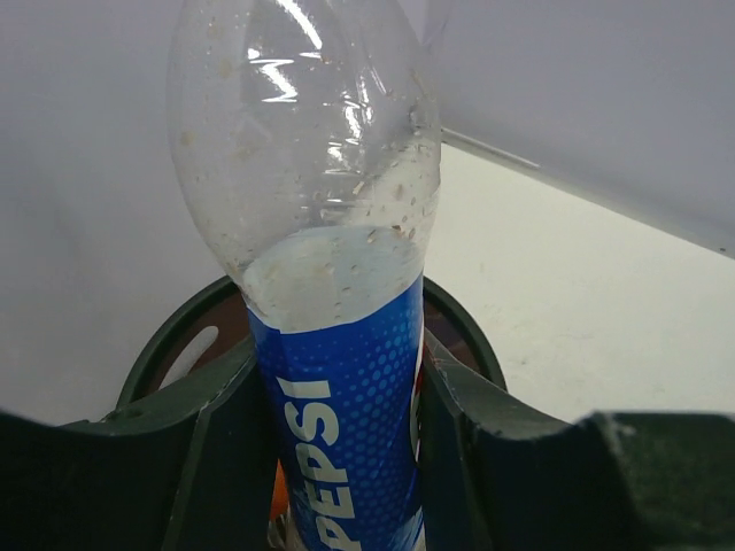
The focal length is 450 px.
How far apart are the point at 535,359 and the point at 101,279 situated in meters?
0.44

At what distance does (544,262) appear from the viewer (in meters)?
0.57

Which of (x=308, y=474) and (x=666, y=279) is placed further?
(x=666, y=279)

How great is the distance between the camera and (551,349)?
50.4cm

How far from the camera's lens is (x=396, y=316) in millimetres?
94

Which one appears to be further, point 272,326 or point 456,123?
point 456,123

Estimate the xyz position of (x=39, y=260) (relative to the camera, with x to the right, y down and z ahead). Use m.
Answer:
(-0.242, -0.015, 0.331)

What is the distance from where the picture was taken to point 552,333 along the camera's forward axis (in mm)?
516

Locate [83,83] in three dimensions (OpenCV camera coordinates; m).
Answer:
(-0.189, -0.133, 0.300)

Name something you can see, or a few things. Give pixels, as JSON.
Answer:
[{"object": "Pepsi bottle", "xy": [310, 172]}]

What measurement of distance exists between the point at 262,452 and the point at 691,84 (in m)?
0.61

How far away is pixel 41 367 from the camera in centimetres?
37.7

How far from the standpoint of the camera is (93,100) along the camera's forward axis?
311 millimetres

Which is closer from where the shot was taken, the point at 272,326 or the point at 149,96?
the point at 272,326

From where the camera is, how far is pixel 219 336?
0.27 m

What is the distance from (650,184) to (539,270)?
0.21 meters

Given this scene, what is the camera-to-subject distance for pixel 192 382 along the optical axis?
3.61 inches

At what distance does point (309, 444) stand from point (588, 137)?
0.65m
